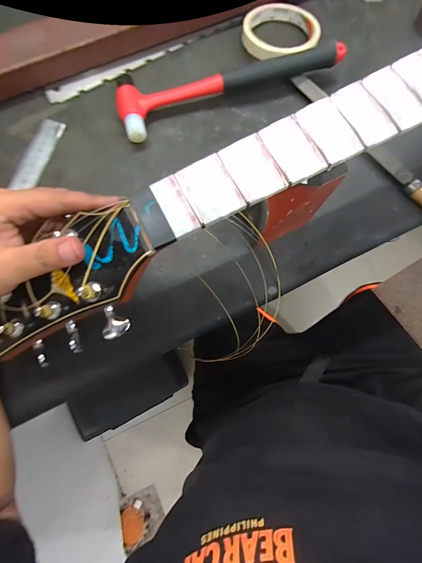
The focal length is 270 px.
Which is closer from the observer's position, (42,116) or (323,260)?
(323,260)

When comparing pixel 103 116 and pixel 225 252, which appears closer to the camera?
pixel 225 252

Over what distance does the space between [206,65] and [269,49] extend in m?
0.07

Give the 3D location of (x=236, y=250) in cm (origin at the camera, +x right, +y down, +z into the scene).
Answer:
(2.7, -3.3, 28.1)

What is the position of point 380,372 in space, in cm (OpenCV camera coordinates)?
(26.0, 13.9, 40.6)

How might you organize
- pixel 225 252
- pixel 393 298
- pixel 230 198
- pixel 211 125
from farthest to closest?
pixel 211 125, pixel 225 252, pixel 393 298, pixel 230 198

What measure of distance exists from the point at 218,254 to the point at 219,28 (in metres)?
0.30

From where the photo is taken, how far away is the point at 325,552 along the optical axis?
149 mm

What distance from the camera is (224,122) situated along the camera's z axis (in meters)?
0.31

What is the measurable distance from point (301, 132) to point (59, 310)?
0.715ft

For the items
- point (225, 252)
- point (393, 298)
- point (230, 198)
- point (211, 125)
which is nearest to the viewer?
point (230, 198)

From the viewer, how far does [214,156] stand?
186mm

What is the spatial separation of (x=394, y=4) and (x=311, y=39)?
139mm

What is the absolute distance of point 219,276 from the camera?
0.28 meters

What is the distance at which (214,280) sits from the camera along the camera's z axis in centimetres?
27.8

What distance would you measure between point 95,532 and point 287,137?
1.13 meters

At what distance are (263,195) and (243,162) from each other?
0.092 feet

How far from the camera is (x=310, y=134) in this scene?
0.19m

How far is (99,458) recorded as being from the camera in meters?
0.89

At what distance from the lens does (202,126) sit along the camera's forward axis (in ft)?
1.02

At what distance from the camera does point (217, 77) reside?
29.6cm

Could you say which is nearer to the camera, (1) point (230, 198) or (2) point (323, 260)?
(1) point (230, 198)

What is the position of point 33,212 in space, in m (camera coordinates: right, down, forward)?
(-0.129, -0.050, 0.194)
